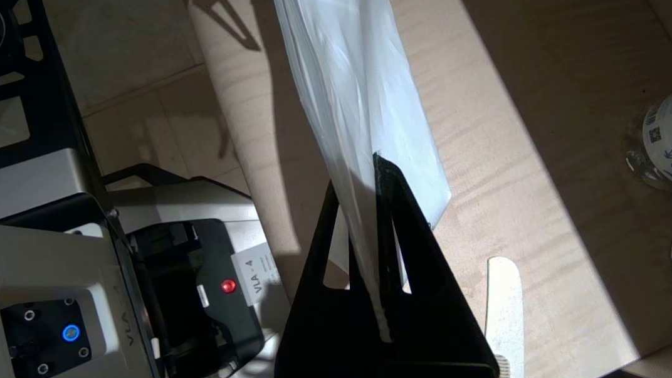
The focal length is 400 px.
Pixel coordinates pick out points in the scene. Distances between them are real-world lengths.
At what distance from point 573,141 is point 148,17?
1314 millimetres

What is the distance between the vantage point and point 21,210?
1.344 ft

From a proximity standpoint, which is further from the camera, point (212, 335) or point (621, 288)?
point (212, 335)

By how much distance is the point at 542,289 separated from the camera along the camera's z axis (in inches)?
10.72

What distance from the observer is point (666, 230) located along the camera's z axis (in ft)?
0.934

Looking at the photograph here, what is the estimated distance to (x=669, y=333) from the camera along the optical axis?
268 mm

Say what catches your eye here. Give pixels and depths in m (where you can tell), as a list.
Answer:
- film (347, 79)
- comb (504, 306): 0.265 m

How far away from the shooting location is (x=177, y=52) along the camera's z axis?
1.209m

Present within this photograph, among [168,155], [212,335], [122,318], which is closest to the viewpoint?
[122,318]

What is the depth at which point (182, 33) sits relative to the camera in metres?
1.223

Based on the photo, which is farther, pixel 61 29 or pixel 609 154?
pixel 61 29

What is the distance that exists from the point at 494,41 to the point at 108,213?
17.18 inches

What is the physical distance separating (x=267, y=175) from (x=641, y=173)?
0.270 metres

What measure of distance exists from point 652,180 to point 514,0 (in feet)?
0.563

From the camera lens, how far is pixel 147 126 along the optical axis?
1.155m

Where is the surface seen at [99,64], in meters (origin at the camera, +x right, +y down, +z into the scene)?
(-0.723, -0.379, 1.205)

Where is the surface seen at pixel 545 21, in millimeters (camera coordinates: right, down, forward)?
(168, -135, 319)

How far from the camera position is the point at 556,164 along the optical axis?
29.9cm
